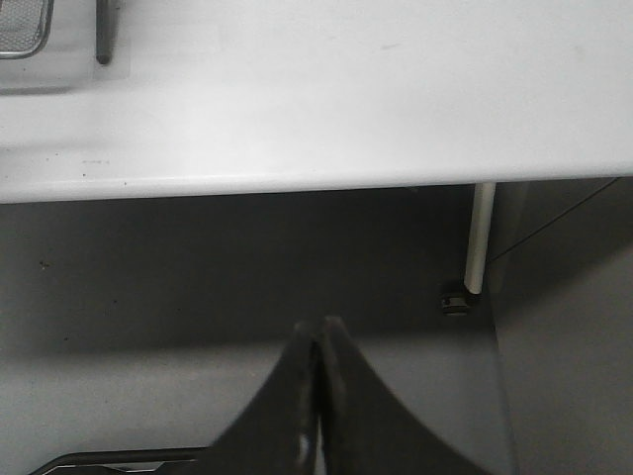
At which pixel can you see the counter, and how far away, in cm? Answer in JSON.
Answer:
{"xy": [326, 89], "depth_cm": 41.2}

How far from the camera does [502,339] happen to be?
0.954 m

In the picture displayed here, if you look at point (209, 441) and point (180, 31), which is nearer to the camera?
point (180, 31)

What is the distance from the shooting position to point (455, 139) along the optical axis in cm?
40.2

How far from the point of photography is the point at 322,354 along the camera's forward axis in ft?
0.308

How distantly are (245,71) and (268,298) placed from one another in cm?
74.4

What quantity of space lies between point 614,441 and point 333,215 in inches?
27.64

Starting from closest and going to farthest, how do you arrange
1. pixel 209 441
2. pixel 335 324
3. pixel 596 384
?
1. pixel 335 324
2. pixel 596 384
3. pixel 209 441

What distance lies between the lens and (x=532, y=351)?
811 mm

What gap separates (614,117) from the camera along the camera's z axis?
0.415 metres

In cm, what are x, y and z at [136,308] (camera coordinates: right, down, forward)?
(-39.3, 18.3, 109.0)

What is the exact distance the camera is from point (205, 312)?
1.089 m

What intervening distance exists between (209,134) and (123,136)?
6.8cm

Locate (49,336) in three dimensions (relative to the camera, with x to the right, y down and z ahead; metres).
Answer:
(-0.575, 0.242, 1.074)

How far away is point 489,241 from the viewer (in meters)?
0.977

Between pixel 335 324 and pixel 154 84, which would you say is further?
pixel 154 84

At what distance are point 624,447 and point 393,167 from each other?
46.1 cm

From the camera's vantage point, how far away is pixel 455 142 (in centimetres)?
40.2
